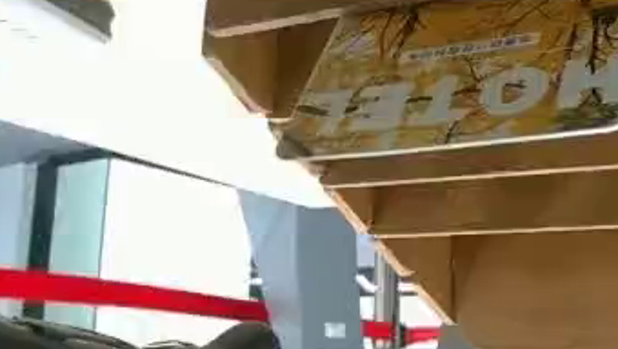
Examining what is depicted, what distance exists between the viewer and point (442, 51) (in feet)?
0.406

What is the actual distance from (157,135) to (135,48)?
0.156m

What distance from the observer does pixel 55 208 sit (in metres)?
3.611

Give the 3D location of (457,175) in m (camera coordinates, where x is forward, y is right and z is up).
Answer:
(0.175, 0.034, 0.000)

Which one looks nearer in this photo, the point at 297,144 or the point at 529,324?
the point at 297,144

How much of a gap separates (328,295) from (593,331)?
1.368 m

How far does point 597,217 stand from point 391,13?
3.09 inches

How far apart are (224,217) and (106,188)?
2.029 ft

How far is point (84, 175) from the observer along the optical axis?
3488 millimetres

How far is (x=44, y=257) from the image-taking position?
142.83 inches

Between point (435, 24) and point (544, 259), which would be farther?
point (544, 259)

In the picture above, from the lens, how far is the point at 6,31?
0.301m

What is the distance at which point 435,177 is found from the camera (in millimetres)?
178

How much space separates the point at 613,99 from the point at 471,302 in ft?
0.512

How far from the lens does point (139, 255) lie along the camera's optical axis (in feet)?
11.302

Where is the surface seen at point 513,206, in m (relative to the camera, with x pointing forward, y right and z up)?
(0.193, 0.051, -0.008)

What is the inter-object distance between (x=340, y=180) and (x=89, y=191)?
3.391 metres

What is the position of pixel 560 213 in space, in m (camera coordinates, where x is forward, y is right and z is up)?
(0.186, 0.061, -0.009)

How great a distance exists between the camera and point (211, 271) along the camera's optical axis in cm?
369.0

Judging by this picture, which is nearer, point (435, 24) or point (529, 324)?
point (435, 24)

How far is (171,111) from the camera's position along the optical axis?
484mm
